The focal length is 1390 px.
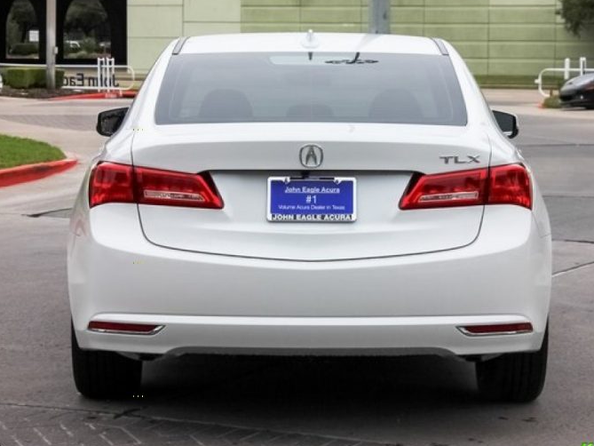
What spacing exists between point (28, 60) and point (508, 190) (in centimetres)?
4896

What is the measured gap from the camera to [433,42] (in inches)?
266

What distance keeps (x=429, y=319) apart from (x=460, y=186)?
523 mm

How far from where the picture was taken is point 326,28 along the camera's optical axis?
50309 millimetres

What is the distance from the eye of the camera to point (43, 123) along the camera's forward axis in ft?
87.1

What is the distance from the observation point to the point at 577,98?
33.7 meters

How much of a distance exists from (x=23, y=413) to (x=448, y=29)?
45.6 meters

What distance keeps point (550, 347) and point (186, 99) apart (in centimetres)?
248

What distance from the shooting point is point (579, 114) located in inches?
1248

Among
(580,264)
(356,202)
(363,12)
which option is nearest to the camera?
(356,202)

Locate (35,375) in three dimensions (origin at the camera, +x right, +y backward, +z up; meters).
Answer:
(-1.22, -6.53, -0.71)

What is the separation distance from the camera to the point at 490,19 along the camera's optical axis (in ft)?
164

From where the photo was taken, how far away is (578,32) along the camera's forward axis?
48.7m

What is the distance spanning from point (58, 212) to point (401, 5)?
1526 inches

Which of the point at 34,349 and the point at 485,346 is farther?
the point at 34,349

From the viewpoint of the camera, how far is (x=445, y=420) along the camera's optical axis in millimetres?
5720

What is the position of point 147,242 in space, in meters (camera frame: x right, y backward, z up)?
(-0.57, -5.28, -0.08)

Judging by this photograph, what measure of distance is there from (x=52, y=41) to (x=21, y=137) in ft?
56.1

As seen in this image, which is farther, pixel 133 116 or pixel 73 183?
pixel 73 183

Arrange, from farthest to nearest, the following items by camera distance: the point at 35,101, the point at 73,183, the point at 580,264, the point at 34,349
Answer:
the point at 35,101
the point at 73,183
the point at 580,264
the point at 34,349

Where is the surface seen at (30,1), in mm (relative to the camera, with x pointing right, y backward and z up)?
(-10003, -52258, 8320)

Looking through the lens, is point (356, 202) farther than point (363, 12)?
No

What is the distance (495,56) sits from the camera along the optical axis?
50096 millimetres
